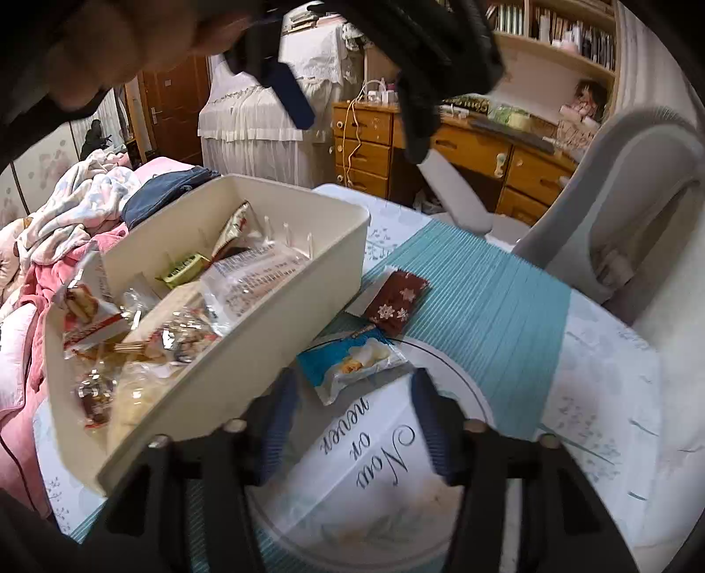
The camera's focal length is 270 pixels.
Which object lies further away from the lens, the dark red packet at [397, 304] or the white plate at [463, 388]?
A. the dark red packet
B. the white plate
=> A. the dark red packet
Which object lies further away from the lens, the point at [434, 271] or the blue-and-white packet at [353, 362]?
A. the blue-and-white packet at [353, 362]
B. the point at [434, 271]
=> B. the point at [434, 271]
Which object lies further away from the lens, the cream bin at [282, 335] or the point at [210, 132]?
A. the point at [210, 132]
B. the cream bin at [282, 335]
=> A. the point at [210, 132]
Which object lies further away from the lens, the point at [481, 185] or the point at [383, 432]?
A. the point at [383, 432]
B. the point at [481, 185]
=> B. the point at [481, 185]
